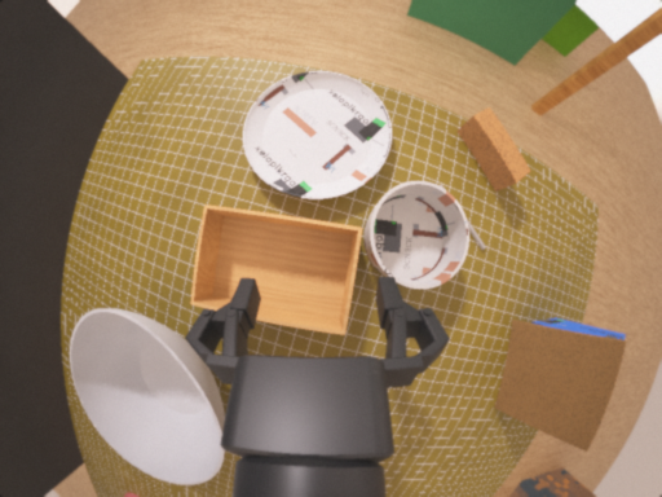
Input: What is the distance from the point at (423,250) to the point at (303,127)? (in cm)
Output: 16 cm
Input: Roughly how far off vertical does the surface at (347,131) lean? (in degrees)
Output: 90 degrees
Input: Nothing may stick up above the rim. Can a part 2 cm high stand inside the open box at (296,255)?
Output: yep
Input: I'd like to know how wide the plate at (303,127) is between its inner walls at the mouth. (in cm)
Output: 13 cm
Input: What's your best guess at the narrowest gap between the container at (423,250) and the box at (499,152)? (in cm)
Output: 8 cm
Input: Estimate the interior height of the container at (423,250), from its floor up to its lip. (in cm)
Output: 4 cm
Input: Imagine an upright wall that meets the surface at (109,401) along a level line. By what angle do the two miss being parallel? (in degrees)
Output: 25 degrees
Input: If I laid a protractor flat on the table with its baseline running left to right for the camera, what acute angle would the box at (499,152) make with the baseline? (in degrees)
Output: 57 degrees
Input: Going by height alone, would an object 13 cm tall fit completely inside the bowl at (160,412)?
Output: nope
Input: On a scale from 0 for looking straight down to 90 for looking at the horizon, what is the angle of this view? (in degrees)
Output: 2 degrees
